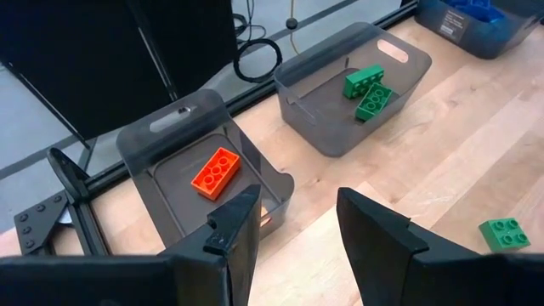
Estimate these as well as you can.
Question: How long is it, the orange block at x=218, y=171 in centimetres?
Answer: 6.8

Question: The orange block at x=218, y=171: how wide in centimetres?
Answer: 3.7

Question: Not the pixel distance, the real one: how far is the orange block at x=218, y=171 from the green block at x=501, y=230 in centimetres?
Answer: 34.4

Question: What's the camera's distance to the orange block at x=218, y=171 in centimetres?
Answer: 36.6

